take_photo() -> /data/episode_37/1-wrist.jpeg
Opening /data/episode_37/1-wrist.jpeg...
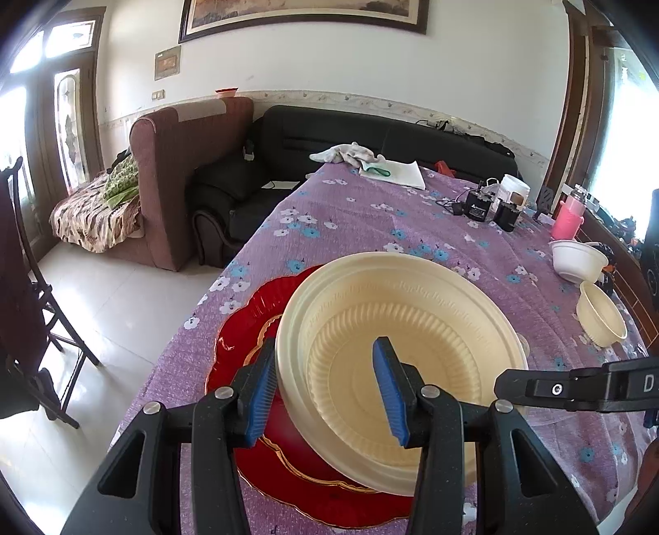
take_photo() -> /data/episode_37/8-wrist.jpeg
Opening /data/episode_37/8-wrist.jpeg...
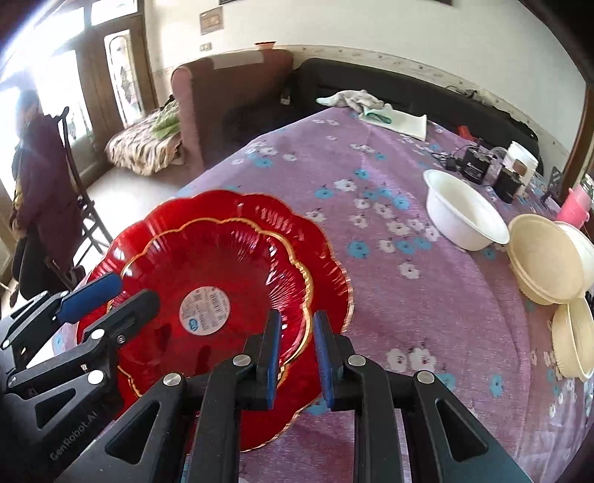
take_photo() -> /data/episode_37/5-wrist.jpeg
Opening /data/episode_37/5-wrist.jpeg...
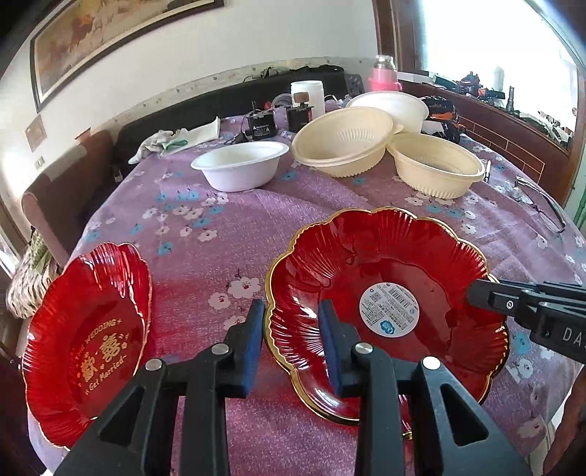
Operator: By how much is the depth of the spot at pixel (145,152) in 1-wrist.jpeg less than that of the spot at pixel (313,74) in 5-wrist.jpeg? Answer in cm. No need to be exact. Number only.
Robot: 42
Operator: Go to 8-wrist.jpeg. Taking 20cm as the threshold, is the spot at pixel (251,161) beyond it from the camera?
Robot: Yes
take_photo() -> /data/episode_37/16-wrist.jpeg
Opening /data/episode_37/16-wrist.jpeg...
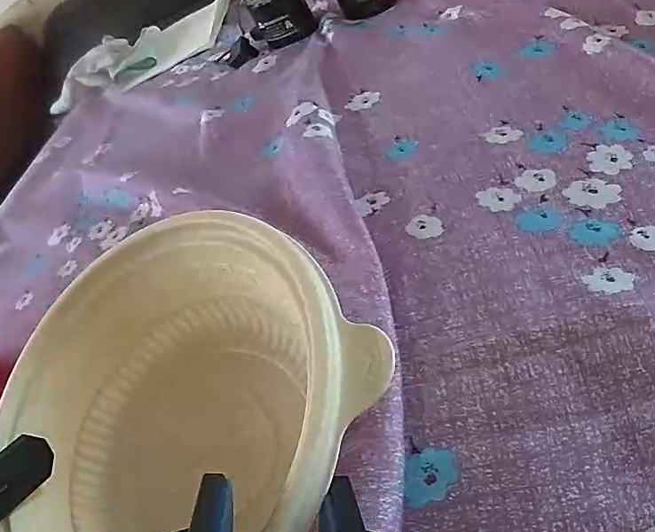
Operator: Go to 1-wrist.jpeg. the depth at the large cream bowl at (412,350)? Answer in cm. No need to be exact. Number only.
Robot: 16
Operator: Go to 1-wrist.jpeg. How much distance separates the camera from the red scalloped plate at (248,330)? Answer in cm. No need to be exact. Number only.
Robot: 17
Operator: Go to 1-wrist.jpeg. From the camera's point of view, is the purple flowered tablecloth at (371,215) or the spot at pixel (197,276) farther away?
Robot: spot at pixel (197,276)
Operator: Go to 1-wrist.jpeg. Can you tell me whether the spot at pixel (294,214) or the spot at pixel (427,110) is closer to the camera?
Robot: spot at pixel (294,214)
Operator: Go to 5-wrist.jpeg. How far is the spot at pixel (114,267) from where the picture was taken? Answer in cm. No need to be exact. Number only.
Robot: 17
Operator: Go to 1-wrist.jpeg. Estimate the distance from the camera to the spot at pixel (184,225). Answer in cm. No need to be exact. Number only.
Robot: 124
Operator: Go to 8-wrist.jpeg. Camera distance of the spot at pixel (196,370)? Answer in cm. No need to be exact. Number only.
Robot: 14
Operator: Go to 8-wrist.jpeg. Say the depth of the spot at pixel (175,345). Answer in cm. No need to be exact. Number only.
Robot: 15
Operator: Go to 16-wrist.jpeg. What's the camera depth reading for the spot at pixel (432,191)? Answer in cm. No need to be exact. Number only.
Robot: 28
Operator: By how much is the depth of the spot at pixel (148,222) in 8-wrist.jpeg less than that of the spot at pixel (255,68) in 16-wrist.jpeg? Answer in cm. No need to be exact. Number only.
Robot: 34
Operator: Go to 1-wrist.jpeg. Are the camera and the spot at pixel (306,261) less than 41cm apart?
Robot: Yes
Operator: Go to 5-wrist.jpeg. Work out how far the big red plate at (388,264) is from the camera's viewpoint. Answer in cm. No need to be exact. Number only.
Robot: 16
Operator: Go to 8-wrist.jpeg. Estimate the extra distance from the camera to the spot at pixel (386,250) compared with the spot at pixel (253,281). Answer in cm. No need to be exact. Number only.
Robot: 4
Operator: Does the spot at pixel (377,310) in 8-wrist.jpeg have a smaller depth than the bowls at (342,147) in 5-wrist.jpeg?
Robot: Yes
